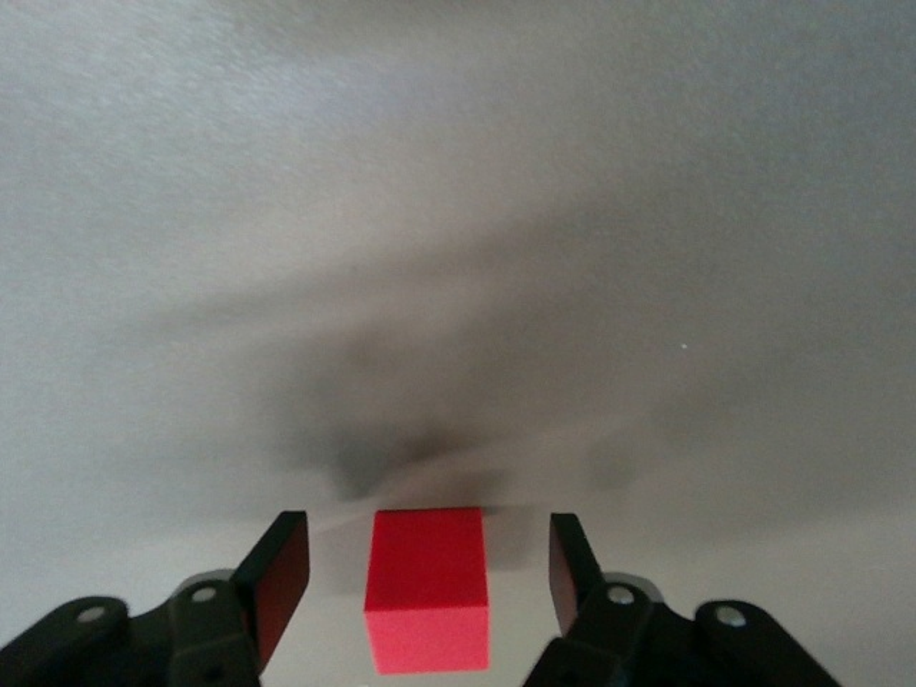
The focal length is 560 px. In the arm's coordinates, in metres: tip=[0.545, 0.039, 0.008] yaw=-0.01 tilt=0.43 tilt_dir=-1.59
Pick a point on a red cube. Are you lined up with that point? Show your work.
Red cube: pixel (427, 604)
Going straight down, the gripper lands at: (427, 559)
Error right in the image ≈ 0.001 m
Error up in the image ≈ 0.006 m (measured parallel to the ground, though from here the point appears below the landing spot)
Image right, in the arm's axes = (cos(yaw), sin(yaw)) = (cos(-0.01), sin(-0.01)) = (1.000, -0.010)
Image up, in the arm's axes = (-sin(yaw), cos(yaw)) = (0.010, 1.000)
Move = error right × image right + error up × image up = 0.001 × (1.000, -0.010) + 0.006 × (0.010, 1.000) = (0.001, 0.006) m
Target = tip + move = (0.545, 0.039) + (0.001, 0.006) = (0.546, 0.045) m
Distance to move = √(0.001² + 0.006²) = 0.006 m
Lined up (within 0.02 m)? 0.006 < 0.02, so yes
